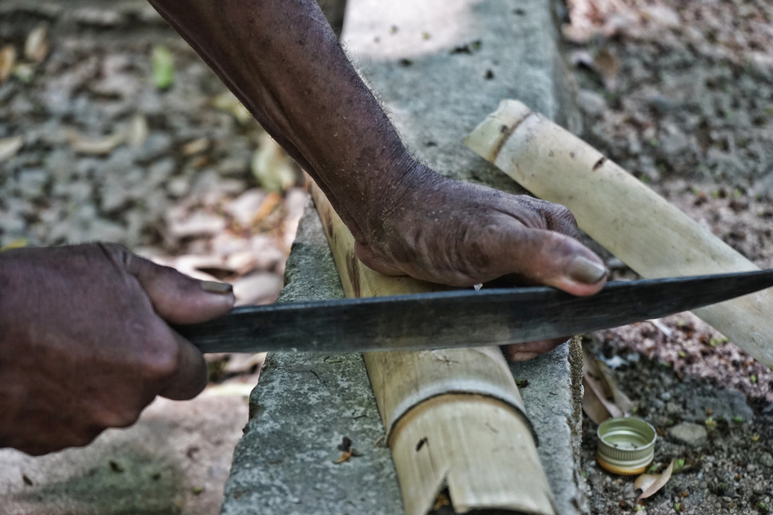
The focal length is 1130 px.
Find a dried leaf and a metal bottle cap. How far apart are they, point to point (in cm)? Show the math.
Dried leaf: pixel (602, 391), depth ~ 59.4 cm
Metal bottle cap: pixel (625, 445), depth ~ 55.3 cm
Offset across the image ~ 2.2 cm
Depth offset = 59.4 - 55.3 = 4.1 cm
Total distance = sqrt(offset across the image**2 + depth offset**2) = sqrt(2.2**2 + 4.1**2) = 4.7 cm
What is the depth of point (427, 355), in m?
0.47
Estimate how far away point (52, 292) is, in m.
0.45
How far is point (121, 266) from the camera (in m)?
0.46
